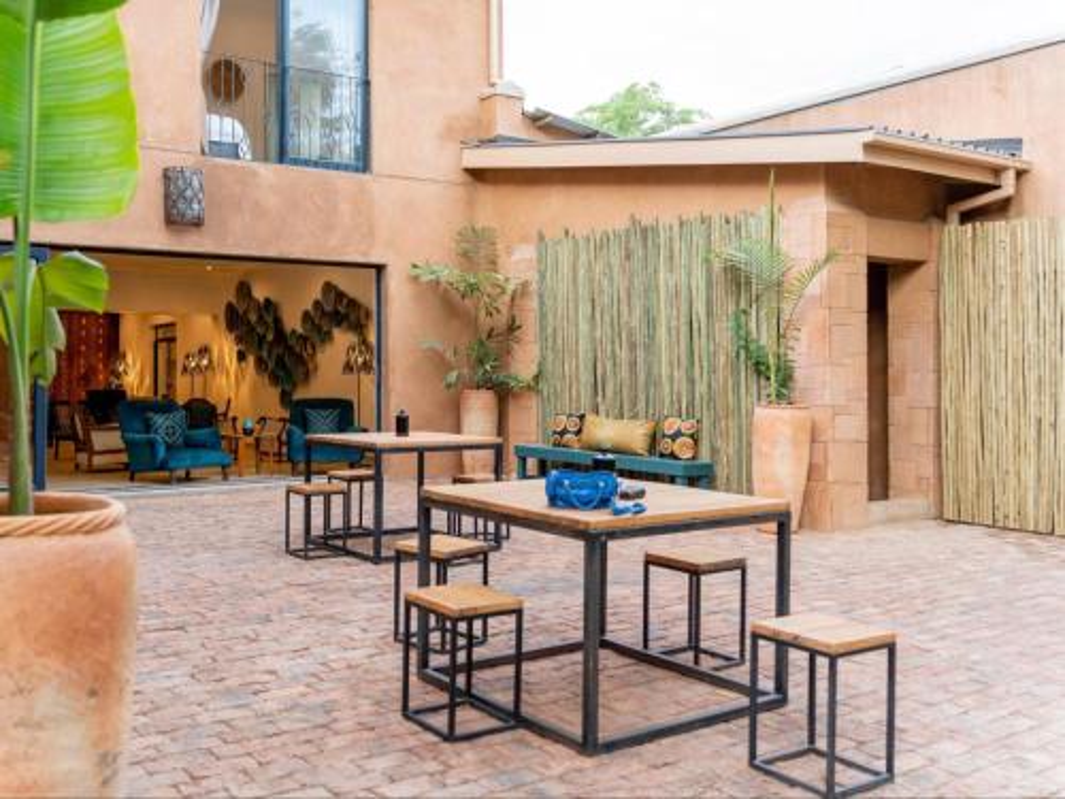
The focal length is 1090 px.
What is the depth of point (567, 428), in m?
10.086
